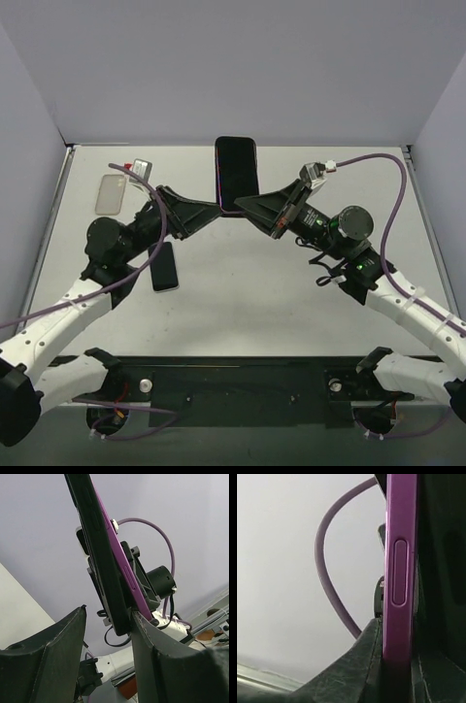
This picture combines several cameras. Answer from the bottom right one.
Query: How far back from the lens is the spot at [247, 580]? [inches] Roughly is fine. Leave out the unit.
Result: 33
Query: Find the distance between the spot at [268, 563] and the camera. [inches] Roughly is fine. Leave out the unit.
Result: 32
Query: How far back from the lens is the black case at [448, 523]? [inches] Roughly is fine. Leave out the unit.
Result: 4
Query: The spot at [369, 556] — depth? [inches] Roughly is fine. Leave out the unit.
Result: 29
